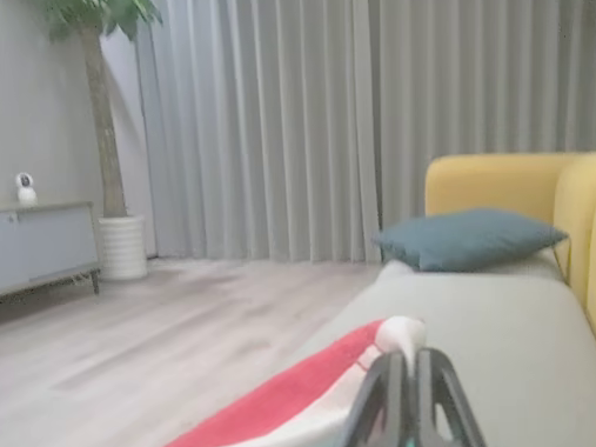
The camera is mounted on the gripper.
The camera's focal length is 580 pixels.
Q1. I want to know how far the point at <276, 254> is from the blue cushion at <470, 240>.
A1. 261 centimetres

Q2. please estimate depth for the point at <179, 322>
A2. 261 centimetres

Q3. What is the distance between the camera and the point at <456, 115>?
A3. 365 centimetres

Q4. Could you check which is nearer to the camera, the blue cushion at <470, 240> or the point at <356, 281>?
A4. The blue cushion at <470, 240>

